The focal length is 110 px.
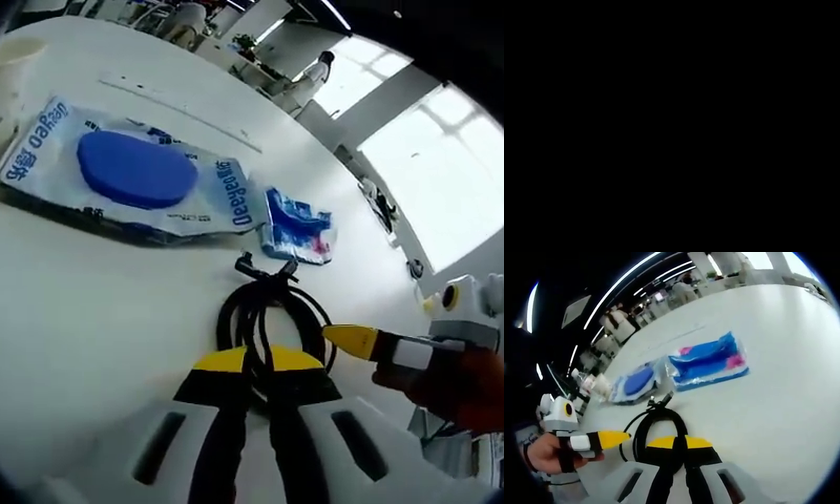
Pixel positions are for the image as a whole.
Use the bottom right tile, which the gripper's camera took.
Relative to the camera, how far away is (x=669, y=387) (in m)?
0.208

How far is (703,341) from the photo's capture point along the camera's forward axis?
24.7 centimetres

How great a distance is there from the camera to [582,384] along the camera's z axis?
29.2cm

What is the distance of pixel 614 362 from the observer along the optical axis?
2.229 ft

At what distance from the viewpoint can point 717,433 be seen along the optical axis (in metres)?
0.114

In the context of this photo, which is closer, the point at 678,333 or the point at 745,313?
the point at 745,313

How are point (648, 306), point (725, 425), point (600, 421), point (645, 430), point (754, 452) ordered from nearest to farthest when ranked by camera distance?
point (754, 452)
point (725, 425)
point (645, 430)
point (600, 421)
point (648, 306)

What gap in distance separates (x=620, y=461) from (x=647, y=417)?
0.112m

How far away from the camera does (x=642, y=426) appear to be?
0.164 m

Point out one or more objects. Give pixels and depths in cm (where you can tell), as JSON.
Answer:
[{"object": "small blue packet", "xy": [708, 362], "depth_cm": 17.9}, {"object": "black coiled cable", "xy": [655, 419]}, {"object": "paper cup", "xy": [601, 385], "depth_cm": 28.6}, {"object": "blue lid", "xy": [635, 383], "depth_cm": 26.5}]

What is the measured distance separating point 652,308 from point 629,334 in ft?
5.622

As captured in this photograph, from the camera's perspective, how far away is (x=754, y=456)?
0.073m

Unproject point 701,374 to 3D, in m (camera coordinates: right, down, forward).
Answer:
(0.041, -0.014, 0.177)

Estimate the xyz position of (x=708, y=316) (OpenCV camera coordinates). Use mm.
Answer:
(112, -234, 330)

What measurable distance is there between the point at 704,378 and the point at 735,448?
0.112 meters

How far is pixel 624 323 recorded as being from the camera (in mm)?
1621

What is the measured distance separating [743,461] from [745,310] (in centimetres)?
37.4

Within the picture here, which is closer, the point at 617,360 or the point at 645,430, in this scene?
the point at 645,430
